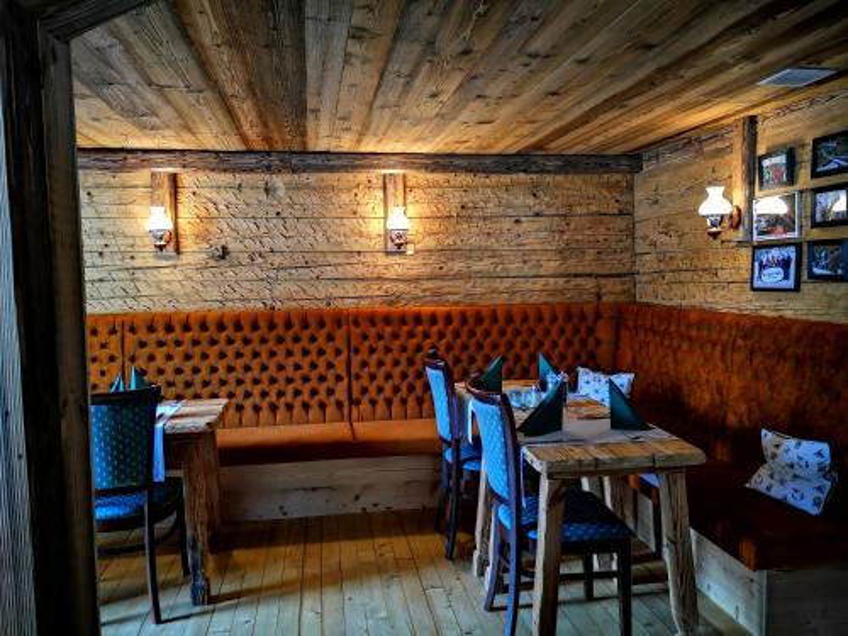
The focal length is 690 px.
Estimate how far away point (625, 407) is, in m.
3.00
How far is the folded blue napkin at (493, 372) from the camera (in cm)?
379.3
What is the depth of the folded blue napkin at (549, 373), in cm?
395.1
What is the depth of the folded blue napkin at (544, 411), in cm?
297.5
